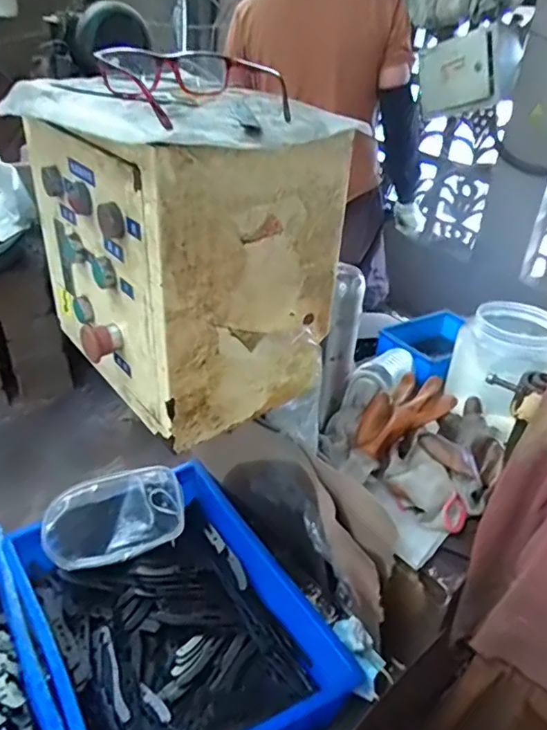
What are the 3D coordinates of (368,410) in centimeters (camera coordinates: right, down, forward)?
(12.8, 6.1, 74.0)

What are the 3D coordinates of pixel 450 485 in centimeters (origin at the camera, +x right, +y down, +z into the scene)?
(20.5, 13.9, 63.5)

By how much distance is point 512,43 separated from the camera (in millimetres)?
2312

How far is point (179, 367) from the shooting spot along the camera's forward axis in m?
0.484

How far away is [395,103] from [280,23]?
0.389 m

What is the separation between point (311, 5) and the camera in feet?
4.648

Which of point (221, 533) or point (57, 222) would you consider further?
point (221, 533)

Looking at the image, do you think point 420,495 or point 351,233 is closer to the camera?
point 420,495

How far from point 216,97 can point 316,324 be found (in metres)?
0.243

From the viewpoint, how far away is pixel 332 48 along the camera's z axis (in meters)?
1.428

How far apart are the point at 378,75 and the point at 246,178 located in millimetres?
1248

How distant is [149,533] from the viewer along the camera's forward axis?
0.807 metres

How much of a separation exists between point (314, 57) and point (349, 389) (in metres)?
1.139

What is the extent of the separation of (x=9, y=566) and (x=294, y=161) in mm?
649

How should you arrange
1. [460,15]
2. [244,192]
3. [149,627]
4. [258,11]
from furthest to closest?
[460,15]
[258,11]
[149,627]
[244,192]

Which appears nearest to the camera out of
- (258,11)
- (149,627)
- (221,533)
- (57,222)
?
(57,222)

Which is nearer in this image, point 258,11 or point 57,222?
point 57,222

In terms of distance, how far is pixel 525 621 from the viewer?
496mm

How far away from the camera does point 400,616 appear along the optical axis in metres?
0.639

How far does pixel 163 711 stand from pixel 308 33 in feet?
5.071

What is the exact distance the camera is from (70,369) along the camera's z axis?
2.152 metres

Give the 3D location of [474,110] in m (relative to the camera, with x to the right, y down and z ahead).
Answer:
(0.943, -1.194, 2.500)

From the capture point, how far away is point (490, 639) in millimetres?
520
